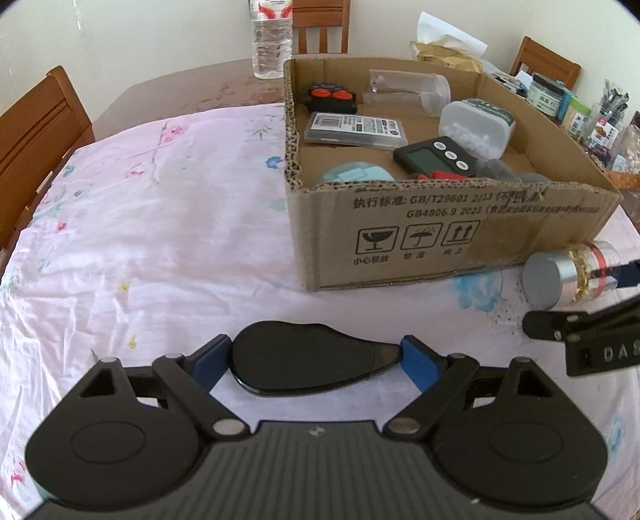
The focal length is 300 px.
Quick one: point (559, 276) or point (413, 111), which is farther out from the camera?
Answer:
It's point (413, 111).
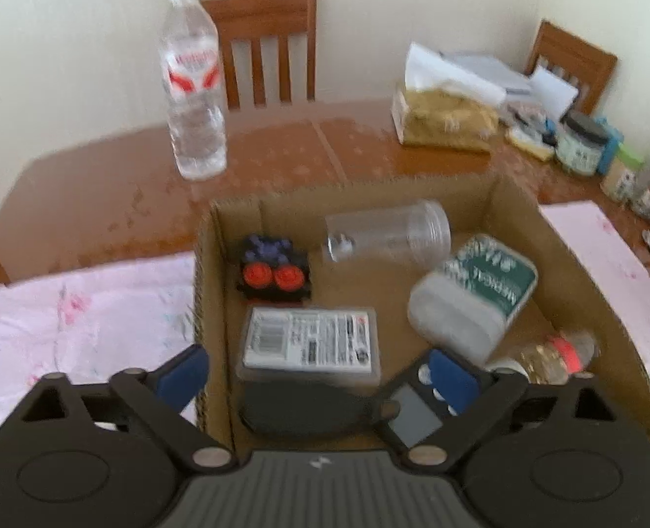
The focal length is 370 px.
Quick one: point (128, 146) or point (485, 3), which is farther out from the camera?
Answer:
It's point (485, 3).
